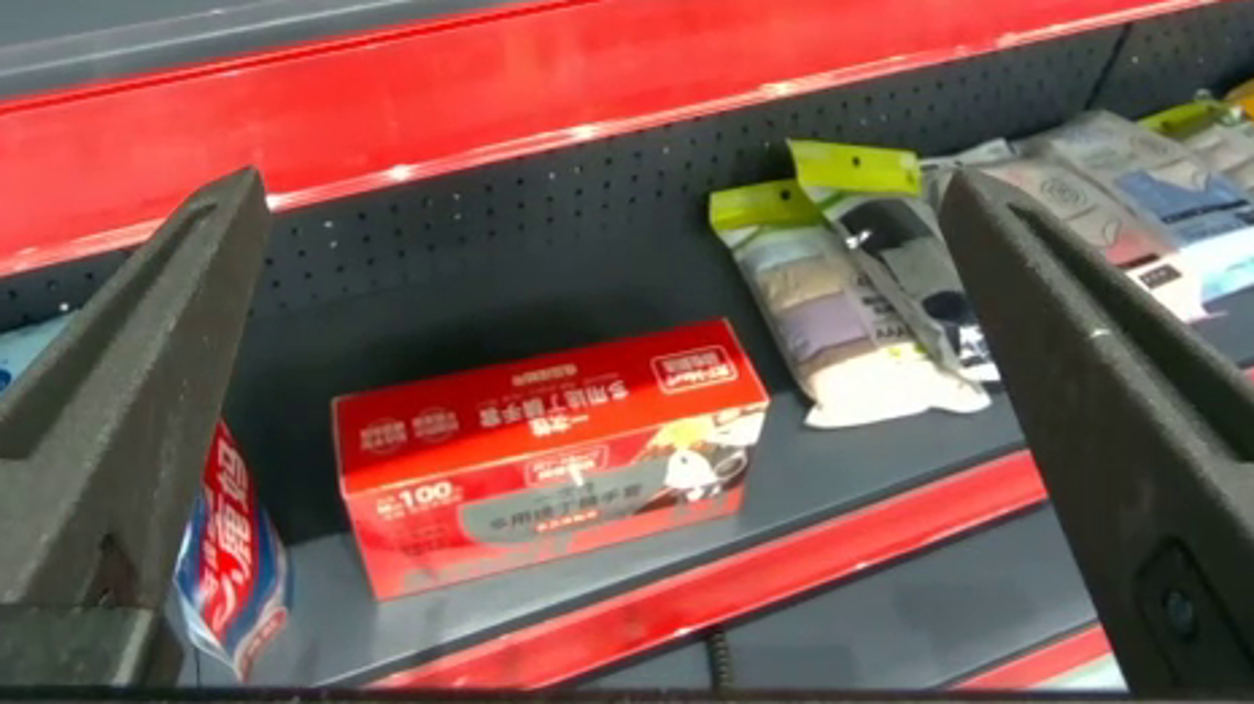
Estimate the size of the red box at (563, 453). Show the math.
Actual size ≈ 23.9 cm
Opposite edges: (341, 503), (767, 408)
Size in the image = sqrt((767 - 341)^2 + (503 - 408)^2) = 436 px
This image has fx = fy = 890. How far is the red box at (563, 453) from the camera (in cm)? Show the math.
Depth = focal length * actual size / size in the image = 890 * 23.9 / 436 = 48.8 cm
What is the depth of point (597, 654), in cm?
55.3
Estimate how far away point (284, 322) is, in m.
0.701
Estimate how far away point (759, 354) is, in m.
0.670
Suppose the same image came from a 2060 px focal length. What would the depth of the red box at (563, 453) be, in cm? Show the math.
Depth = focal length * actual size / size in the image = 2060 * 23.9 / 436 = 112.9 cm
